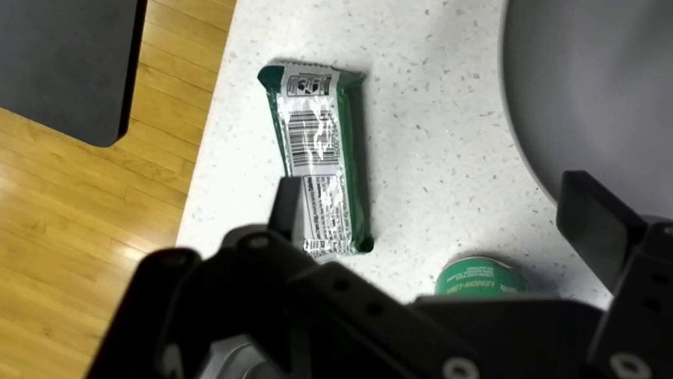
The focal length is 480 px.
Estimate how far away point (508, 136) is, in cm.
25.6
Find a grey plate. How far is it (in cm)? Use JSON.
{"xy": [628, 30], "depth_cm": 22.2}
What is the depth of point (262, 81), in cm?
25.7
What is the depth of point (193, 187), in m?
0.309
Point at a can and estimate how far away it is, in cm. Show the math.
Pixel: (477, 276)
Edge pixels: (438, 277), (523, 277)
Size in the image = 523 - 438 = 85 px
Real size ~ 4.9 cm
Depth = focal length * real size / size in the image = 480 * 4.9 / 85 = 27.7 cm
